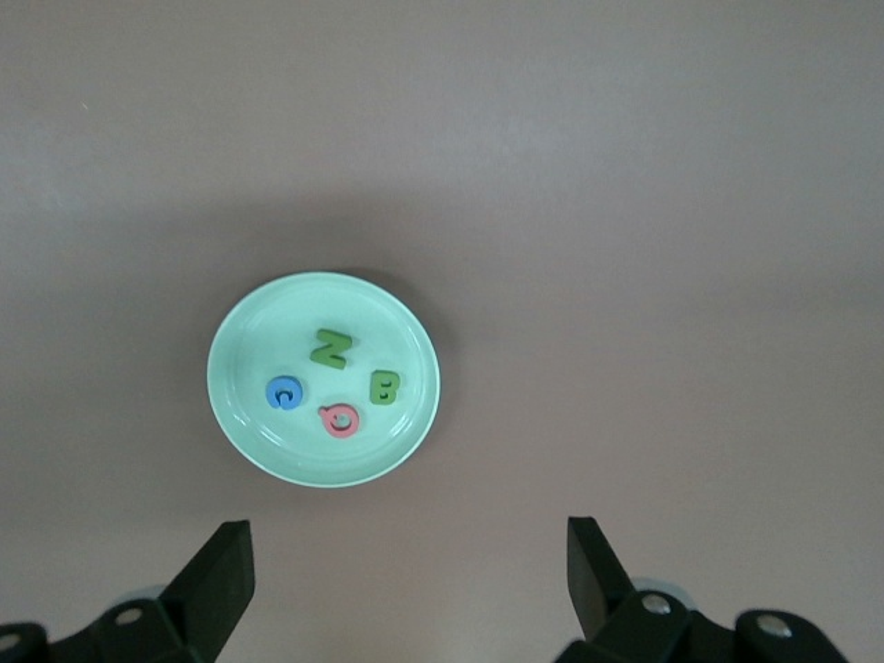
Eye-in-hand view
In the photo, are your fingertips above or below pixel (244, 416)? below
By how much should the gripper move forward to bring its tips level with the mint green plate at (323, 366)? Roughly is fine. ~32 cm
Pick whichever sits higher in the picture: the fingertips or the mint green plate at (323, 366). the mint green plate at (323, 366)
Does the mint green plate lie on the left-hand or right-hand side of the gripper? left
